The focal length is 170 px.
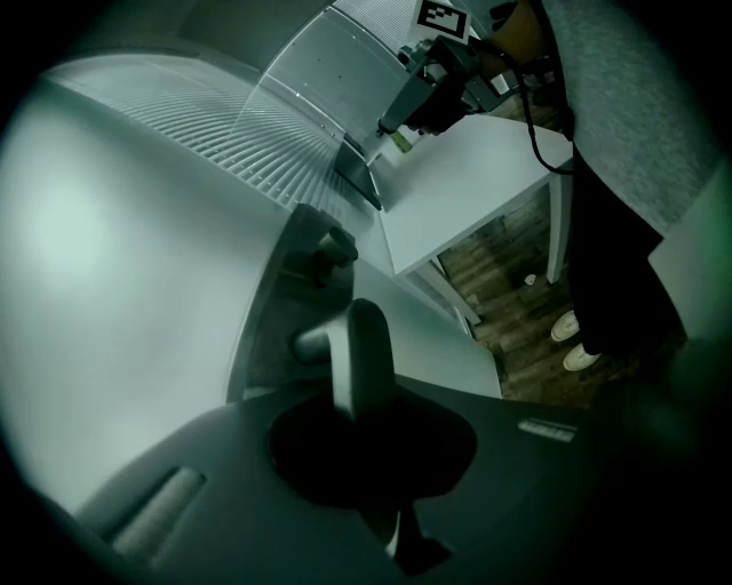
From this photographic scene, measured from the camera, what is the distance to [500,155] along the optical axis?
1.046ft

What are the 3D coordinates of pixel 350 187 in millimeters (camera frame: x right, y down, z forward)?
(-63, -402, 617)

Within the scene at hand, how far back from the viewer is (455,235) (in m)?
0.358

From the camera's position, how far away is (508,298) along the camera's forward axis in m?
0.756

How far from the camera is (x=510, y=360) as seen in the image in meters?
0.642

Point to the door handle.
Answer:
(364,350)

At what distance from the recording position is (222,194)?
0.622ft

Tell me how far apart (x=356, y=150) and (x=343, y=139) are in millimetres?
146

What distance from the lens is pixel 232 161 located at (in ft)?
0.757

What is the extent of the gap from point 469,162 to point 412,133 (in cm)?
67.1

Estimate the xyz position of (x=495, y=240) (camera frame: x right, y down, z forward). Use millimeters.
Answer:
(811, -312, 912)

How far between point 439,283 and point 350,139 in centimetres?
170.2

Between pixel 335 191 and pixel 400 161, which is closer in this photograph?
pixel 335 191

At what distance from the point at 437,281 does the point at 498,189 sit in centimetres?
31.0

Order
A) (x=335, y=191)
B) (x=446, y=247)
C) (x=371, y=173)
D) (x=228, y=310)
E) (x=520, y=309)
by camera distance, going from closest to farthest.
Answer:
1. (x=228, y=310)
2. (x=446, y=247)
3. (x=335, y=191)
4. (x=520, y=309)
5. (x=371, y=173)

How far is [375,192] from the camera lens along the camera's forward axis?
67.0 cm

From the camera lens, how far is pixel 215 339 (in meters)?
0.121

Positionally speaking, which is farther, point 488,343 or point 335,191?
point 488,343
